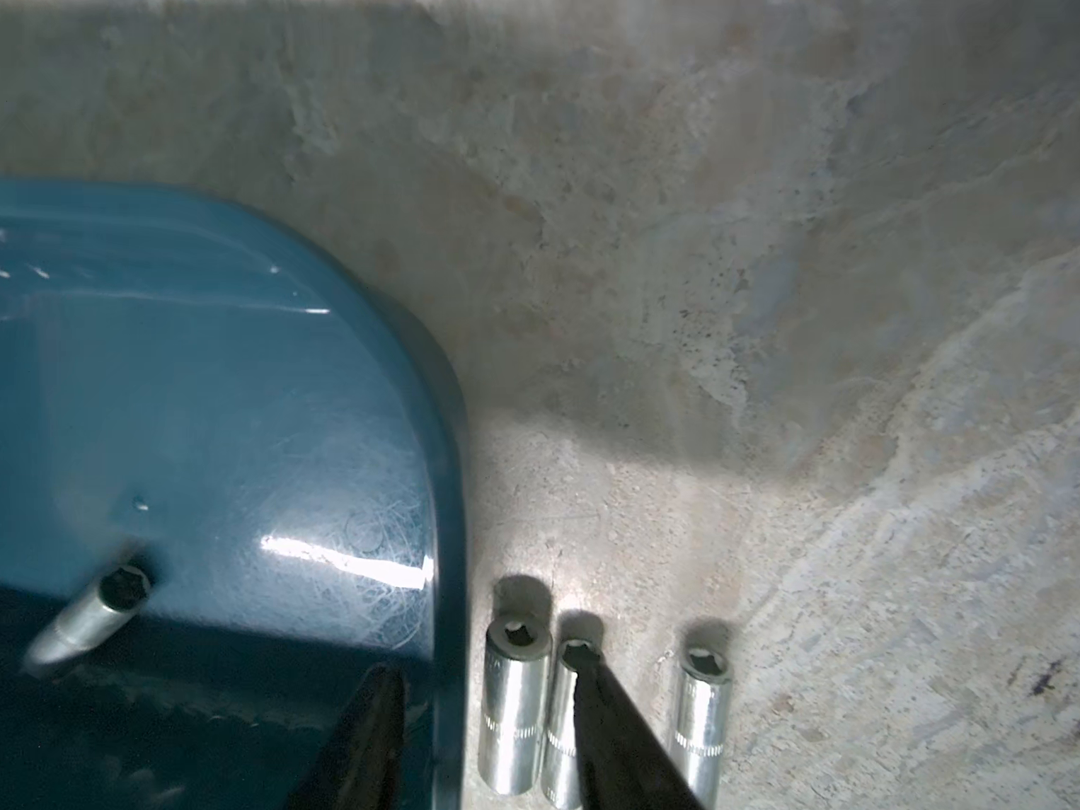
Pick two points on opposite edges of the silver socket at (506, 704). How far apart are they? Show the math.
Real span: about 1.9 cm
Edges: (482, 703), (543, 707)
Span in the image = sqrt((543 - 482)^2 + (707 - 703)^2) = 61 px
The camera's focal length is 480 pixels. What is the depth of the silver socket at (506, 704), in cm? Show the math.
Depth = focal length * real span / span in the image = 480 * 1.9 / 61 = 15.0 cm
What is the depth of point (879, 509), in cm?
12.9
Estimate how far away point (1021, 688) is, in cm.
13.6
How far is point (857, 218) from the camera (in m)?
0.113
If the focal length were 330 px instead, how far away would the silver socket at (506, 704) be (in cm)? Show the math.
Depth = focal length * real span / span in the image = 330 * 1.9 / 61 = 10.3 cm
